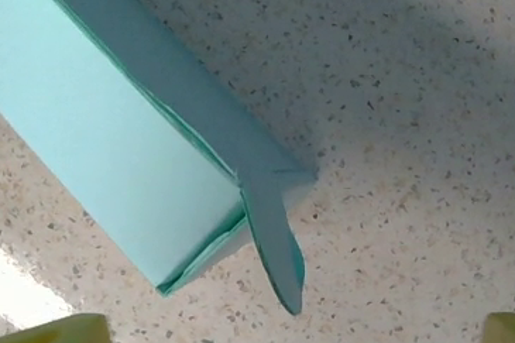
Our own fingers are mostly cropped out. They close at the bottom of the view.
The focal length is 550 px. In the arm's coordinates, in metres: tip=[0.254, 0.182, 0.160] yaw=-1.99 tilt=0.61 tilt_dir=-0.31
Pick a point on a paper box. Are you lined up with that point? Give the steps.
Paper box: pixel (158, 151)
Going straight down, the gripper lands at: (305, 309)
Offset right in the picture ≈ -0.039 m
Offset up in the picture ≈ 0.038 m
Picture right, in the arm's axes = (cos(yaw), sin(yaw)) = (cos(-1.99), sin(-1.99)) = (-0.407, -0.913)
Picture up, in the arm's axes = (-sin(yaw), cos(yaw)) = (0.913, -0.407)
Move = offset right × picture right + offset up × picture up = -0.039 × (-0.407, -0.913) + 0.038 × (0.913, -0.407) = (0.051, 0.020) m
Goal = tip + move = (0.254, 0.182) + (0.051, 0.020) = (0.305, 0.202) m
Length of the move = √(0.051² + 0.020²) = 0.055 m
Lined up (within 0.02 m)? 0.055 ≥ 0.02, so no
